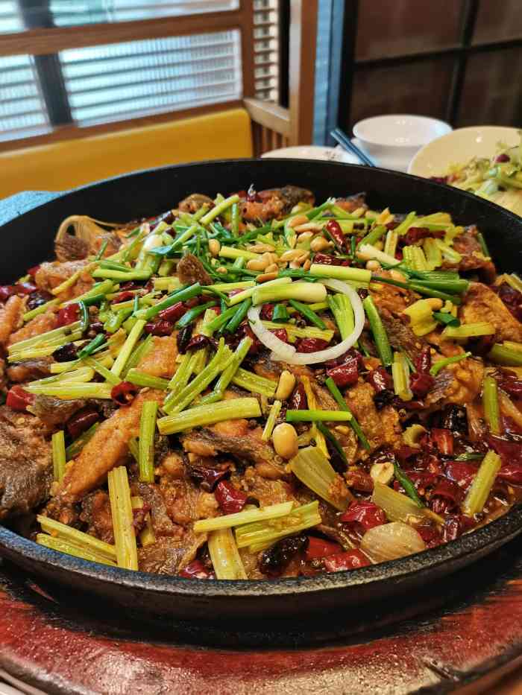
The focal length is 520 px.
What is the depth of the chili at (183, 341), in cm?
28.0
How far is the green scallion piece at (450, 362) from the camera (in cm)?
26.6
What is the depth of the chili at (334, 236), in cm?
33.6
